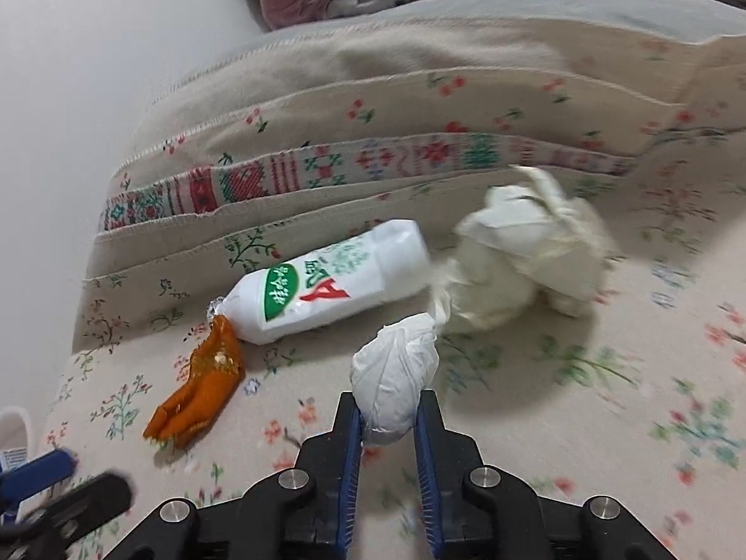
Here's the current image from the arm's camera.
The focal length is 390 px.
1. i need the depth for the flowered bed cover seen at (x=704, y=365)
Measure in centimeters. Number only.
12.2
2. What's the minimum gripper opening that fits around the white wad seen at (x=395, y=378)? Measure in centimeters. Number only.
2.7
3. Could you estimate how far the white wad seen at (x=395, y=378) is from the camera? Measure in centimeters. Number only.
11.8
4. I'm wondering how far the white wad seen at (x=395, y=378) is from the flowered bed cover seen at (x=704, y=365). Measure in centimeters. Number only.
12.8
